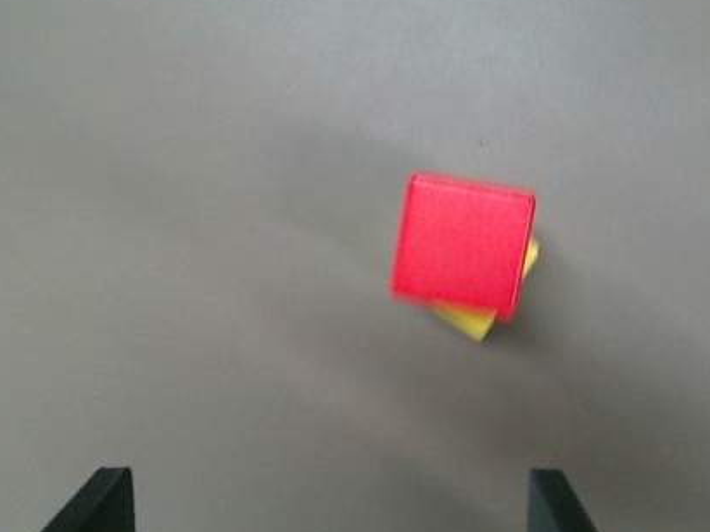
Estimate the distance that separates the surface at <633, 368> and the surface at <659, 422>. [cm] 3.2 cm
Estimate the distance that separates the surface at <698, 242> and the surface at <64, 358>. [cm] 36.6 cm
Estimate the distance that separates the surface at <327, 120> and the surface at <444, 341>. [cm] 13.7 cm
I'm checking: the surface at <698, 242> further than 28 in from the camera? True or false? False
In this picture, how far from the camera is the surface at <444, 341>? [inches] 14.5 in
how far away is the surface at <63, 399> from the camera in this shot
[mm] 417 mm
